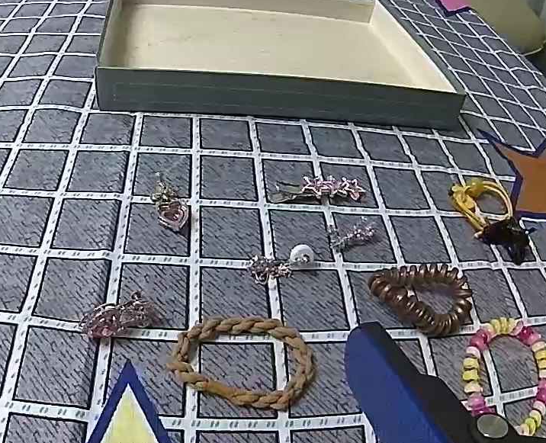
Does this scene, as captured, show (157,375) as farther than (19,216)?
No

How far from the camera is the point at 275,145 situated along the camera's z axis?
12.46 inches

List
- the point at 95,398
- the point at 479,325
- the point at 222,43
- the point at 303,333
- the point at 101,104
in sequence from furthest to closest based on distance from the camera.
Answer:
the point at 222,43
the point at 101,104
the point at 479,325
the point at 303,333
the point at 95,398

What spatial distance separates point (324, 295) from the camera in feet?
0.793

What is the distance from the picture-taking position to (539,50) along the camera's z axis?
96.1 cm

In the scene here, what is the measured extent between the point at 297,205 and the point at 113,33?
0.763 ft

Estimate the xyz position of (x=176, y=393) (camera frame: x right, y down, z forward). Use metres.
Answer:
(-0.038, 0.074, 0.189)

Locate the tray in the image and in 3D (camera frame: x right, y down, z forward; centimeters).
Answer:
(275, 48), at (0.7, -15.7, 41.4)

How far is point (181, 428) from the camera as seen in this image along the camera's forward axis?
7.05 inches

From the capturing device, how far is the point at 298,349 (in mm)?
215

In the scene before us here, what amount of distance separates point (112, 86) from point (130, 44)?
0.340 feet

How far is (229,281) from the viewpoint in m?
0.235

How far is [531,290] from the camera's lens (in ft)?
0.898

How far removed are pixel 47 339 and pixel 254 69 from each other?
10.78 inches

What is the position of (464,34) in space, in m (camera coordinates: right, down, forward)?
(0.282, -0.246, 0.585)

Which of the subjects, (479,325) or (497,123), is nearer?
(479,325)

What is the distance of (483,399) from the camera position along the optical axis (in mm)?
213
